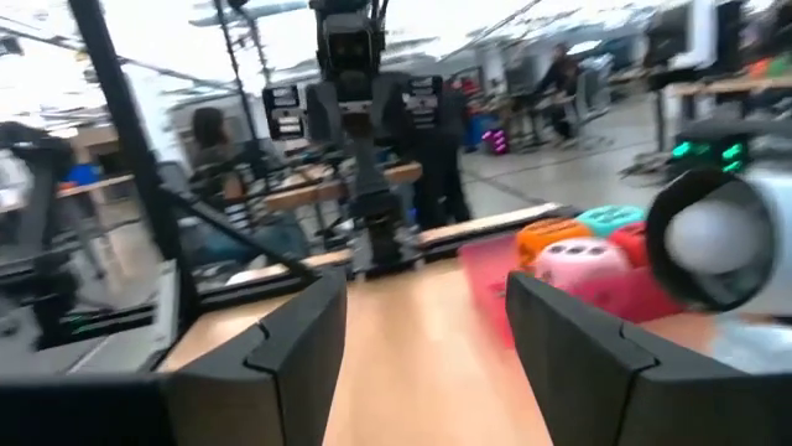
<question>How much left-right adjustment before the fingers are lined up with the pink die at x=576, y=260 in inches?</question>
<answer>Taken left-right from the claw, the pink die at x=576, y=260 is located 7.3 inches to the right.</answer>
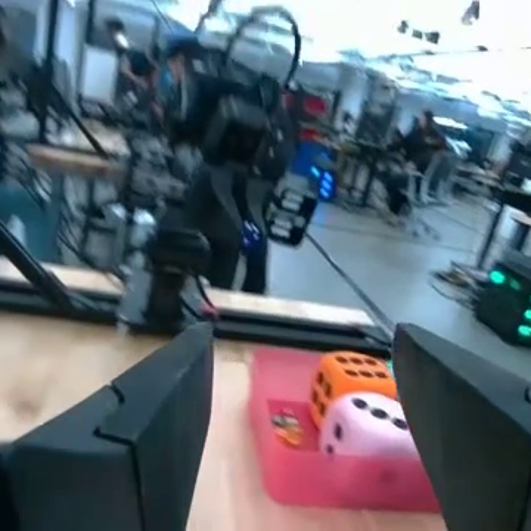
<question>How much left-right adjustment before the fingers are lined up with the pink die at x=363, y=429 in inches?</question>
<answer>Taken left-right from the claw, the pink die at x=363, y=429 is located 3.3 inches to the right.</answer>
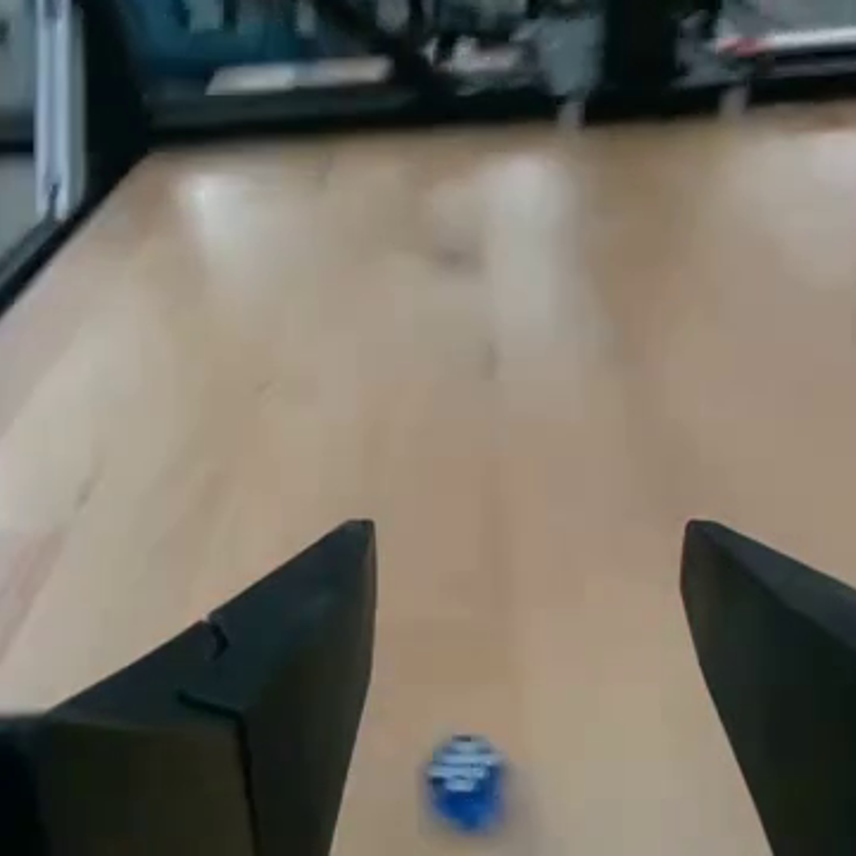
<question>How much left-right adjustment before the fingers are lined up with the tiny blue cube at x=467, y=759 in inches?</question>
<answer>Taken left-right from the claw, the tiny blue cube at x=467, y=759 is located 0.4 inches to the left.</answer>
